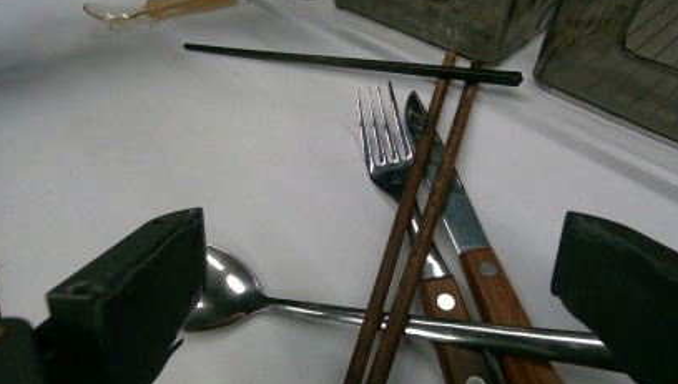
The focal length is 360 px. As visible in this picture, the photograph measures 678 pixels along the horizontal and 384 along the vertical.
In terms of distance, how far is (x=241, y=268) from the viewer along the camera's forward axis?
0.14 meters

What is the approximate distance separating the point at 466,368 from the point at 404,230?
0.175ft

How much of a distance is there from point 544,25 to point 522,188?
13.1cm

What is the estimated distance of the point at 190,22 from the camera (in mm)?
310

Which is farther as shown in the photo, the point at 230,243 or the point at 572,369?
the point at 230,243

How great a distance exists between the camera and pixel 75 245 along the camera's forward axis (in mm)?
172

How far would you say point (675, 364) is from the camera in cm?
6.2

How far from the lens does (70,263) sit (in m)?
0.17

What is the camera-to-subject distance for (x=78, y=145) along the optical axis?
22.1 cm

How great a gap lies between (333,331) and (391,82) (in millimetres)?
150

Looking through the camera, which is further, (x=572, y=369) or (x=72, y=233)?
(x=72, y=233)

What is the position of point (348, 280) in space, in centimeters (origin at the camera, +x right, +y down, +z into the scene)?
(0.4, 3.5, 14.2)

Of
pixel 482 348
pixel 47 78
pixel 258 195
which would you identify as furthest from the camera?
pixel 47 78

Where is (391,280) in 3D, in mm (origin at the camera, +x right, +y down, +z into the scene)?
(19, 32, 132)

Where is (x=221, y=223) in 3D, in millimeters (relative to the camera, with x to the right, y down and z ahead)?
(-54, 15, 168)

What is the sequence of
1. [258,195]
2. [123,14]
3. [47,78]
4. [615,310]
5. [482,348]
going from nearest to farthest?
[615,310] < [482,348] < [258,195] < [47,78] < [123,14]

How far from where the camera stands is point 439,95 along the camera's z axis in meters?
0.20

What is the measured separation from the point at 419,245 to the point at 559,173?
0.08 metres

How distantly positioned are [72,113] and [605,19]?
1.019ft

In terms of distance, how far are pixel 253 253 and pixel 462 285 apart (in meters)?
0.09

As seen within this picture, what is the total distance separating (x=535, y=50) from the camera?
0.716ft

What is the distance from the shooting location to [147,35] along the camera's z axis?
0.31m

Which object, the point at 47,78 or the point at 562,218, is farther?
the point at 47,78
